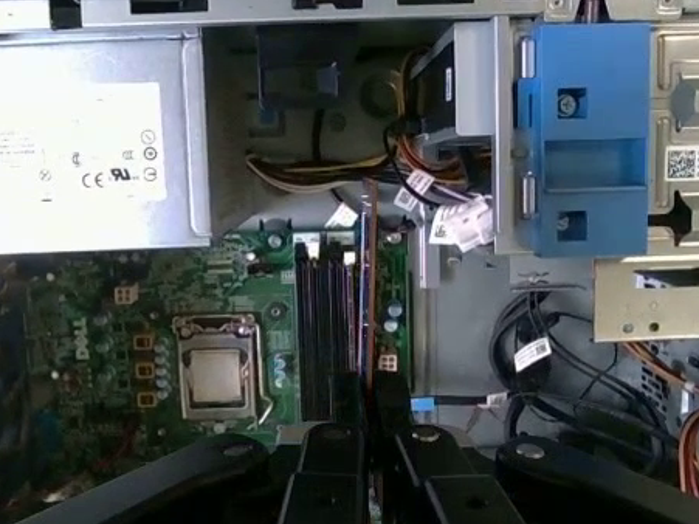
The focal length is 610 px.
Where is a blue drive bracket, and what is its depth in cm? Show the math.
Position in the image: (583, 106)
Opposite edges: (583, 25), (583, 255)
Size in pixels = 255 - 25 = 230 px
Real size ~ 8.0 cm
Distance from the camera = focal length * real size / size in pixels = 610 * 8.0 / 230 = 21.2 cm
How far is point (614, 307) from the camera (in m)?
0.230
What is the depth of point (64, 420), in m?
0.385
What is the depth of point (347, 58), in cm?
22.4
